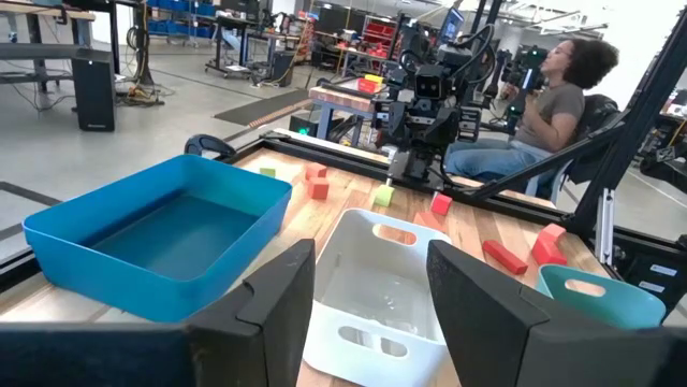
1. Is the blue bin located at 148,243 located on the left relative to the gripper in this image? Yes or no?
Yes.
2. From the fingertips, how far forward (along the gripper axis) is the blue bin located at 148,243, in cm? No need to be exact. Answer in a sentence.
In the pointing direction, the distance still to close between the jaws and the blue bin located at 148,243 is 28cm.
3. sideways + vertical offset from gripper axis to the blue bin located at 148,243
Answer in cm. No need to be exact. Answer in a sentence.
Aligning the claw with the blue bin located at 148,243 in the end effector's frame takes 25cm left and 14cm down.
